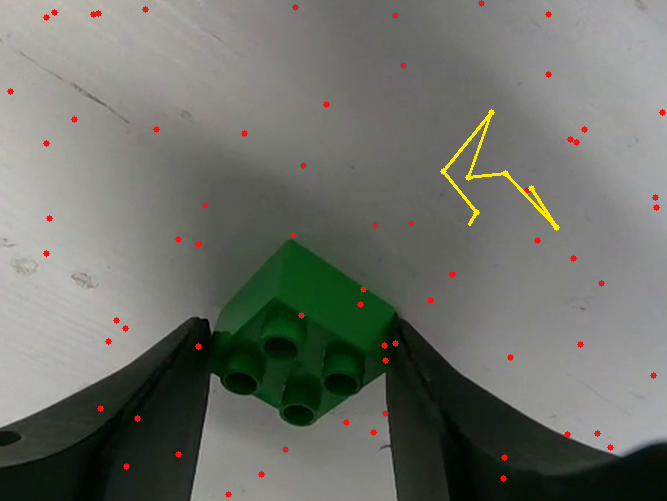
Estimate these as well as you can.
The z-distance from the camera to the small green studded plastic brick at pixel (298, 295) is 12.5cm.
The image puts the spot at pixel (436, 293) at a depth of 13.9cm.
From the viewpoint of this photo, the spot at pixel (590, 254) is 12.7cm away.
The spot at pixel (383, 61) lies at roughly 10.6cm from the camera.
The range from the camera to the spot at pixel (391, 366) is 13.2cm.
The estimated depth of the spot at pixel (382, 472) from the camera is 19.0cm.
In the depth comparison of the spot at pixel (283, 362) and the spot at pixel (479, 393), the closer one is the spot at pixel (479, 393).
